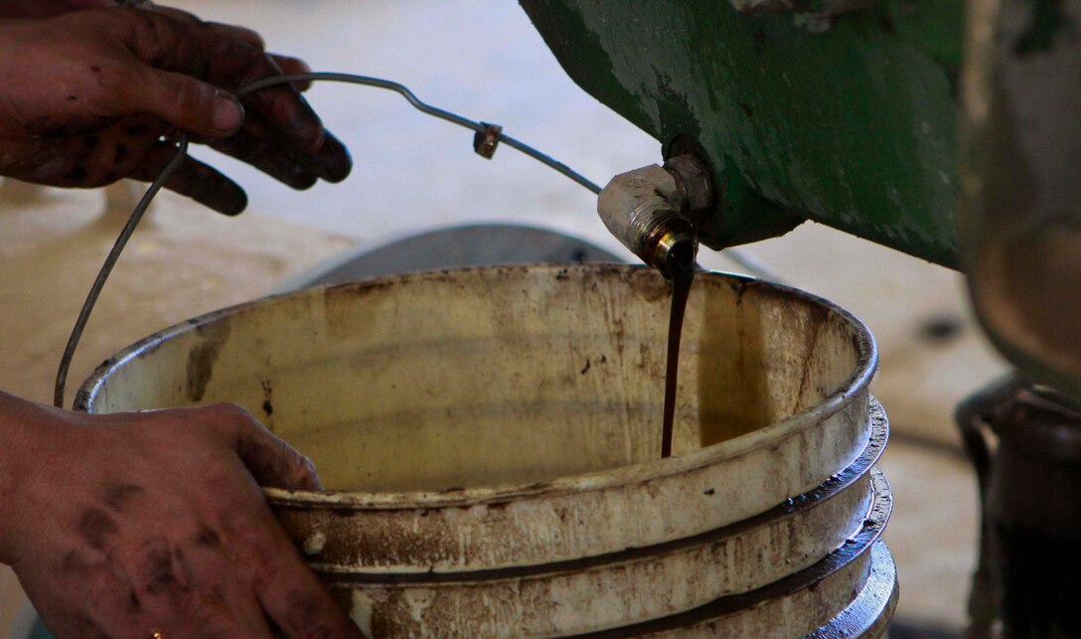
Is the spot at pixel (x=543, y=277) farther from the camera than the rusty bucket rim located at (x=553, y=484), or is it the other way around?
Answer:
spot at pixel (x=543, y=277)
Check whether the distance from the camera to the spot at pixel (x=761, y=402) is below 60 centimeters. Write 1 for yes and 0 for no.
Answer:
0
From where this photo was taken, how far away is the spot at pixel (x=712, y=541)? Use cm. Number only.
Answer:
66.9
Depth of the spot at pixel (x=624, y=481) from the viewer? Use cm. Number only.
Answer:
64.8
